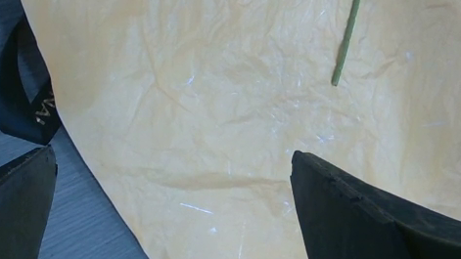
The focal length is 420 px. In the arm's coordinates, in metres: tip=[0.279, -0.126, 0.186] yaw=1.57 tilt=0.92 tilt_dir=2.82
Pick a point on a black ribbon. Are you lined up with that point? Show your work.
Black ribbon: pixel (21, 97)
Going straight down, the gripper lands at: (90, 127)
Error right in the image ≈ -0.042 m
Error up in the image ≈ 0.020 m
Image right, in the arm's axes = (cos(yaw), sin(yaw)) = (cos(1.57), sin(1.57)) = (0.001, 1.000)
Image up, in the arm's axes = (-sin(yaw), cos(yaw)) = (-1.000, 0.001)
Move = error right × image right + error up × image up = -0.042 × (0.001, 1.000) + 0.020 × (-1.000, 0.001) = (-0.020, -0.042) m
Goal = tip + move = (0.279, -0.126) + (-0.020, -0.042) = (0.259, -0.168) m
Distance to move = √((-0.020)² + (-0.042)²) = 0.047 m
Lined up (within 0.02 m)? 0.047 ≥ 0.02, so no
